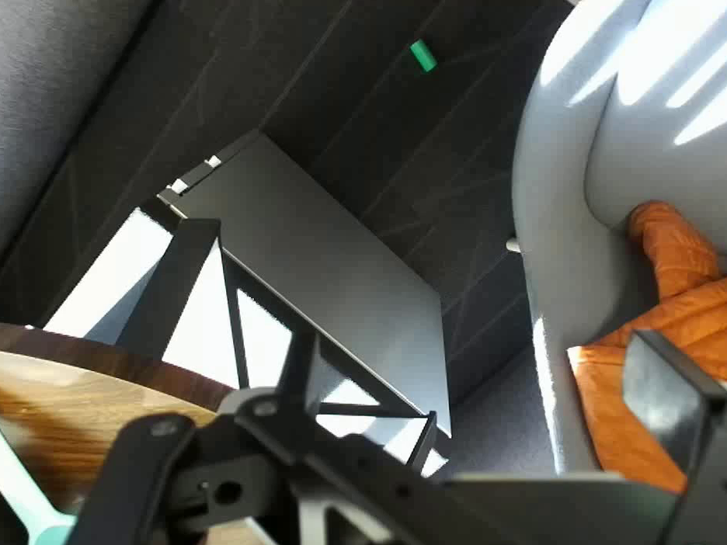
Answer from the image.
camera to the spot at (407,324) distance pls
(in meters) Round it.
Around 1.10 meters.
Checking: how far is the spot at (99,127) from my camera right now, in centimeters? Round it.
130 centimeters from the camera.
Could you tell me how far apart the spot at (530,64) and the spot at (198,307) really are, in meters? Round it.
My estimate is 0.87 meters.
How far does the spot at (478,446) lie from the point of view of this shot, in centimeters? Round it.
139 centimeters from the camera.
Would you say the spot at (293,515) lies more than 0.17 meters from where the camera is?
No
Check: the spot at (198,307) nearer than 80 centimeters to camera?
Yes
